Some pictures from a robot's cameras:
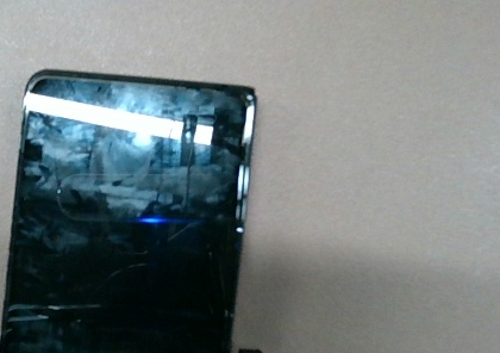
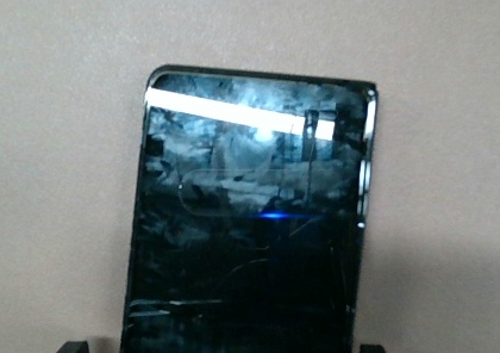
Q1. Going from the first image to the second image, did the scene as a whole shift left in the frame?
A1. no

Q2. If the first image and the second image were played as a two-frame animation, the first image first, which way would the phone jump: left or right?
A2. right

